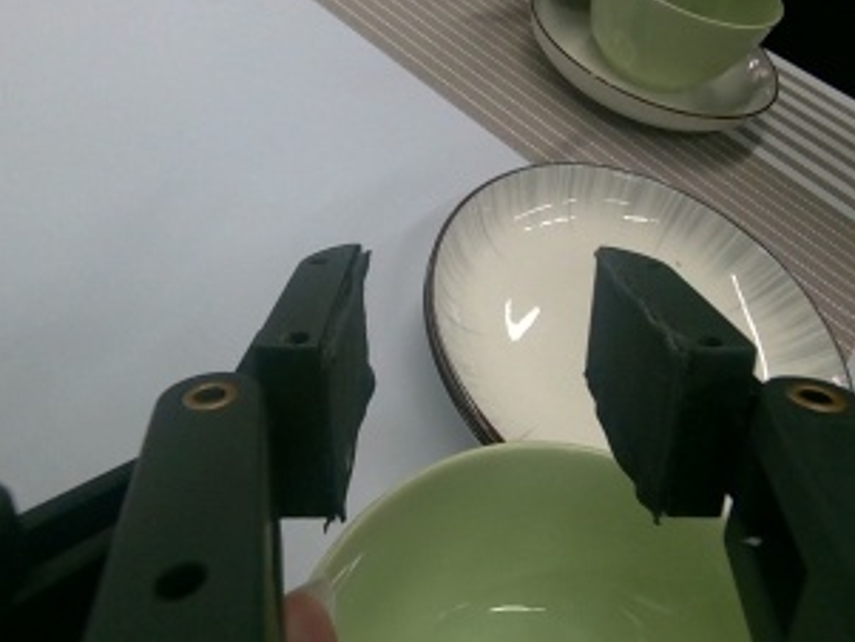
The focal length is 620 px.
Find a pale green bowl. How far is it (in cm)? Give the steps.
Location: (680, 29)
Opposite edges: (592, 28), (771, 28)
Apparent size = 771 - 592 = 179 px
True size ≈ 10.7 cm
Distance = focal length * true size / apparent size = 620 * 10.7 / 179 = 37.1 cm
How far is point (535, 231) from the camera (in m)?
0.29
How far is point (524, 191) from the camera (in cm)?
28.7
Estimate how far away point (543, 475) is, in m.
0.15
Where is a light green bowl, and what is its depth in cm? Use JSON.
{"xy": [509, 555], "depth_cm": 15.8}
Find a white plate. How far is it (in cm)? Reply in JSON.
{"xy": [529, 225], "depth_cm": 29.1}
